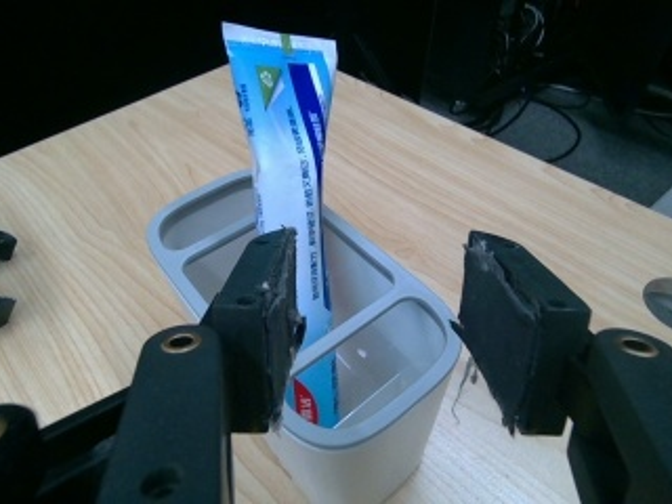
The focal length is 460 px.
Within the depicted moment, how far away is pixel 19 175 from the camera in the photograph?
439 mm

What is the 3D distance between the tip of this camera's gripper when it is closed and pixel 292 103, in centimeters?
9.5

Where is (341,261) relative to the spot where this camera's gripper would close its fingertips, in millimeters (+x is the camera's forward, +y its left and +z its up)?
(105, 8, 2)

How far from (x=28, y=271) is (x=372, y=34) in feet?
4.714

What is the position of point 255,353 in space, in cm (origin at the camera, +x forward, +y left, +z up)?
(7.5, 1.3, -1.7)

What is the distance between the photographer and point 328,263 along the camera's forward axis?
226mm

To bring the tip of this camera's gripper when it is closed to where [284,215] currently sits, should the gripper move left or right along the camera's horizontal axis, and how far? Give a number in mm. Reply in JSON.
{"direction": "left", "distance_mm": 31}

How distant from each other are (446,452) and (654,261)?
221 millimetres

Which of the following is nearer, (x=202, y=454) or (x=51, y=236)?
(x=202, y=454)

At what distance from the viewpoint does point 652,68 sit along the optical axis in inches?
48.62

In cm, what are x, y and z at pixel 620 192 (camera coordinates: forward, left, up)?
(136.5, -86.5, 18.2)

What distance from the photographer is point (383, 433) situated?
148mm

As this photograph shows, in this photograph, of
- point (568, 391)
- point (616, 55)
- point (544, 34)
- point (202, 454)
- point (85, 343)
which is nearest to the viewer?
point (202, 454)

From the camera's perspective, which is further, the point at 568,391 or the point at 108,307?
the point at 108,307

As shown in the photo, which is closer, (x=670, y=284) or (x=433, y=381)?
(x=433, y=381)

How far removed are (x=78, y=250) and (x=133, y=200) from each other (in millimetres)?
65

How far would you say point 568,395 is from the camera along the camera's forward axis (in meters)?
0.074

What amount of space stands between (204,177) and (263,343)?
375mm

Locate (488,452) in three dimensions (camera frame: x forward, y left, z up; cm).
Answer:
(24.6, -8.3, -10.9)

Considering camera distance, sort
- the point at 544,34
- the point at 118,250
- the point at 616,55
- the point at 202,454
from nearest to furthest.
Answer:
the point at 202,454, the point at 118,250, the point at 616,55, the point at 544,34

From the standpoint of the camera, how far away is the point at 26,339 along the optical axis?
31.2 cm

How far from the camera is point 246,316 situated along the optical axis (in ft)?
0.242

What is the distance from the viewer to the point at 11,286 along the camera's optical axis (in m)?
0.344

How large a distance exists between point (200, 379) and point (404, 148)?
0.408 m

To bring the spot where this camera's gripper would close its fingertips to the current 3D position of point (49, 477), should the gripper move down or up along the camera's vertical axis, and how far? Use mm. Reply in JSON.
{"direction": "down", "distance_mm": 23}

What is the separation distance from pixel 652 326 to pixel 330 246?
0.755ft

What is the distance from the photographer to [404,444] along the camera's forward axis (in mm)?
180
